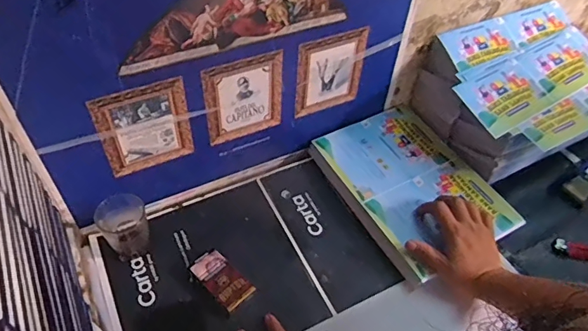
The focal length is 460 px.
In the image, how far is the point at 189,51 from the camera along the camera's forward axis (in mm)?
579

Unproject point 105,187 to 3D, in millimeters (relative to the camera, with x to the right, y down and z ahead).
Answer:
(-271, 31, 662)

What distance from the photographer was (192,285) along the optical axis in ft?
2.159

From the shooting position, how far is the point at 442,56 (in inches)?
30.56

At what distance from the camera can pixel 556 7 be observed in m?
0.845

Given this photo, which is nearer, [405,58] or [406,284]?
[406,284]

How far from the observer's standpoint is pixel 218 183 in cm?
80.0

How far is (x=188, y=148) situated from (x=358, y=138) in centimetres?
30.1

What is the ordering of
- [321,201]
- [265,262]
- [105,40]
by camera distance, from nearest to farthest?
1. [105,40]
2. [265,262]
3. [321,201]

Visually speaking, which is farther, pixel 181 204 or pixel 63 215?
pixel 181 204

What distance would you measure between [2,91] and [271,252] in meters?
0.407

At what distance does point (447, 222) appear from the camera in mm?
665

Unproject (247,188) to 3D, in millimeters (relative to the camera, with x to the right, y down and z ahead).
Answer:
(-78, 38, 768)

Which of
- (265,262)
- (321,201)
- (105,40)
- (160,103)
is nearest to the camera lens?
(105,40)

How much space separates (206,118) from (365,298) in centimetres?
34.8

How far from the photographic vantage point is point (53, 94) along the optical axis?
1.758 feet

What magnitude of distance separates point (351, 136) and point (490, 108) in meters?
0.233

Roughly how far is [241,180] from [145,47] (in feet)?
1.013

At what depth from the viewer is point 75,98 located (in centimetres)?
55.5

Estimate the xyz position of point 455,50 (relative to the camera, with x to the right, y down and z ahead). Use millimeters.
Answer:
(271, -193, 769)

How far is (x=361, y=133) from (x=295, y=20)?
0.273m

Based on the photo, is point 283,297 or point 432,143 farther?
point 432,143

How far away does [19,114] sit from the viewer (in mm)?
530
